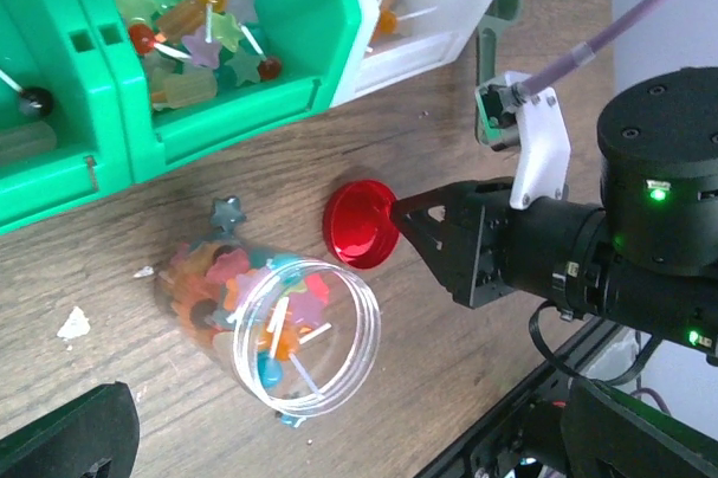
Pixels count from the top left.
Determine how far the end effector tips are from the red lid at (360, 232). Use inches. 9.9
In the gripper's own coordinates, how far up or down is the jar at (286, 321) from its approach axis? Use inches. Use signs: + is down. 2.1
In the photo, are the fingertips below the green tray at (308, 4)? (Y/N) Y
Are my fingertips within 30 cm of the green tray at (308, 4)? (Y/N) Y
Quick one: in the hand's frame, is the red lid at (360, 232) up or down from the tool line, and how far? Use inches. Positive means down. 2.7
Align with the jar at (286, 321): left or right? left
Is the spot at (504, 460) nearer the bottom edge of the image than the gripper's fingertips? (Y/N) Y
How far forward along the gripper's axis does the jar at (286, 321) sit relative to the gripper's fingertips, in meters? 0.106
